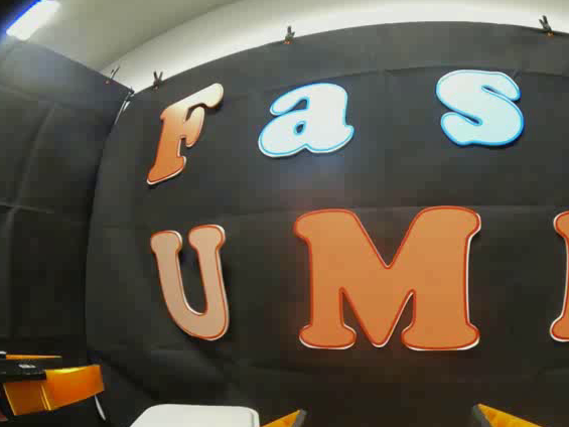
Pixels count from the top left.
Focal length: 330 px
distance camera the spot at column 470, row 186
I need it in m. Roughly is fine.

0.61 metres.

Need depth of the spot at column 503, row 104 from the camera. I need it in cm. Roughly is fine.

62 centimetres.

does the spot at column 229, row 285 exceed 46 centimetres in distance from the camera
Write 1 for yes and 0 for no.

1

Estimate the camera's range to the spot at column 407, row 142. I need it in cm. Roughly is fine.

68 centimetres.

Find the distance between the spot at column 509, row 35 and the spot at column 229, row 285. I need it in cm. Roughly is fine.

106 centimetres.

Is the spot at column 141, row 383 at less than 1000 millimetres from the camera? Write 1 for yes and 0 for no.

1

